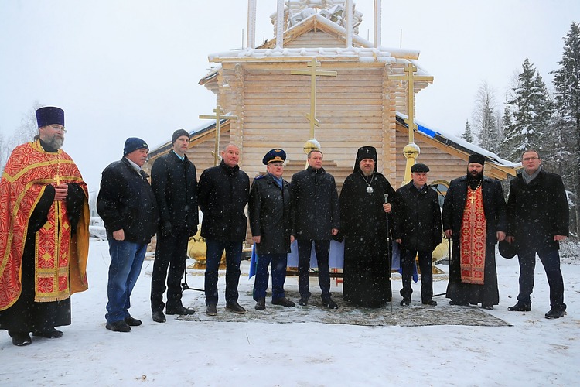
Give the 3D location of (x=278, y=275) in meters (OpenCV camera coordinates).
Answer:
(-0.15, 1.00, 5.28)

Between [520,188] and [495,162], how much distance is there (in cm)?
668

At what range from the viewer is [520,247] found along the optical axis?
5.32 metres

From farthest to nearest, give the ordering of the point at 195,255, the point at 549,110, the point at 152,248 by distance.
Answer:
1. the point at 549,110
2. the point at 152,248
3. the point at 195,255

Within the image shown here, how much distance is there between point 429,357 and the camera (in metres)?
3.34

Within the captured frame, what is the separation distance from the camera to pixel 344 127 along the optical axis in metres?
11.4

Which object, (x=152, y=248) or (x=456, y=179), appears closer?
(x=456, y=179)

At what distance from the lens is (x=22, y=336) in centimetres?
361

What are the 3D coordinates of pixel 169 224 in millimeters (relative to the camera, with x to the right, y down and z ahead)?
(-1248, 317, 4453)

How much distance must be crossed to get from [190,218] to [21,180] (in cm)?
160

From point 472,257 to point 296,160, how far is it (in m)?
6.76

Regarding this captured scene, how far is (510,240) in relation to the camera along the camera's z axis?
5434 millimetres

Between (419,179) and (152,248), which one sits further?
(152,248)

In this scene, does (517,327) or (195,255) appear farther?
(195,255)

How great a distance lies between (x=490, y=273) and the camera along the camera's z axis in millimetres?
5398

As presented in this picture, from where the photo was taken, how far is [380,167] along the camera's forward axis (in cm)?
1145

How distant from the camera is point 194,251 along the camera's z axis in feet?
29.1

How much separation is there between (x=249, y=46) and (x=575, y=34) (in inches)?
740

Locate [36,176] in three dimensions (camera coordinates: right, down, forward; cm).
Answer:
(-224, -15, 379)

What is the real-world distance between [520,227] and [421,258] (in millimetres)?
1257

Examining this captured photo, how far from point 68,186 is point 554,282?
5.41 metres

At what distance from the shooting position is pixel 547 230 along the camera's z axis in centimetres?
513

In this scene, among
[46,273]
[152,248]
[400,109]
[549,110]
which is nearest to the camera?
[46,273]
